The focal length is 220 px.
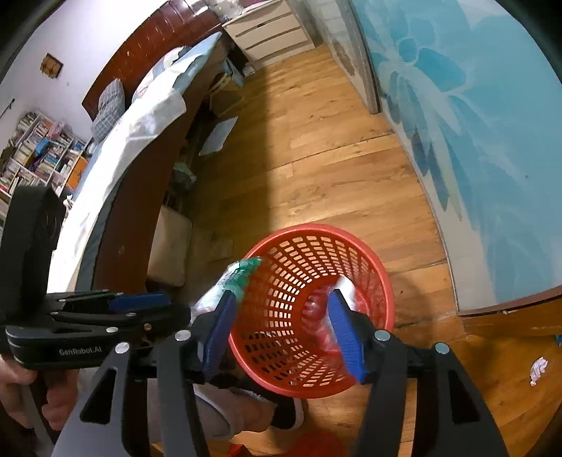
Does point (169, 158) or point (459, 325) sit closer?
point (459, 325)

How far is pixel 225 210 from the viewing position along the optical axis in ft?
2.668

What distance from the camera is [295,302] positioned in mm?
490

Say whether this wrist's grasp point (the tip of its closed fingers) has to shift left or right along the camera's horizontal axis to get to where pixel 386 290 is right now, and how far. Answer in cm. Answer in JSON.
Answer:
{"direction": "right", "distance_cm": 13.3}

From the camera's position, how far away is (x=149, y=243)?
1.535 ft

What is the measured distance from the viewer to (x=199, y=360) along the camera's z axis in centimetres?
6.5

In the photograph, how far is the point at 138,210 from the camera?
0.432 m

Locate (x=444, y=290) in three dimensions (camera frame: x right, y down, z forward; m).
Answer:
(0.389, 0.119, 0.398)

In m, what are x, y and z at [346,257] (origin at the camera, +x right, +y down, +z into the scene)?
(0.114, 0.028, 0.371)

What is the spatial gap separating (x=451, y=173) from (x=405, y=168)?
0.271 metres

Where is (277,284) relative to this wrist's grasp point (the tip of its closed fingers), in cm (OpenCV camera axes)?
(-1.0, 5.4, 32.0)

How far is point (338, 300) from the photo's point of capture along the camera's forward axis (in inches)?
4.07

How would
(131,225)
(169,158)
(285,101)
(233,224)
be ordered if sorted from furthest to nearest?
(285,101)
(233,224)
(169,158)
(131,225)

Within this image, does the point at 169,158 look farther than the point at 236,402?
Yes

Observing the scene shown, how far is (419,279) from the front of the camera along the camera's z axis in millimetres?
441

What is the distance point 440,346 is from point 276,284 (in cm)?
39.7

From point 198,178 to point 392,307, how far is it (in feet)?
3.343

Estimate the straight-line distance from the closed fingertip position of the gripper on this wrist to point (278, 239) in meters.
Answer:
0.253

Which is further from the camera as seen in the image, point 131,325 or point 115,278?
point 115,278

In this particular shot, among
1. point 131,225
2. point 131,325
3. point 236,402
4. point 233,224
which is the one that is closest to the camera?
point 131,325

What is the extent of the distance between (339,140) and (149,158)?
61.5 centimetres

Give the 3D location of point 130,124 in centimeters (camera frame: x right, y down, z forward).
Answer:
(-37.8, -29.0, 38.1)

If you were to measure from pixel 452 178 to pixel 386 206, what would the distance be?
0.244m

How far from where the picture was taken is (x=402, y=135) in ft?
1.730

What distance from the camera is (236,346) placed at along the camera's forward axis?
31.7 cm

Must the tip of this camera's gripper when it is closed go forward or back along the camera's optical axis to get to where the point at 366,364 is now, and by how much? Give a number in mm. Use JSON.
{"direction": "back", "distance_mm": 66}

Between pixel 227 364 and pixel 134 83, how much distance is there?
228.0 centimetres
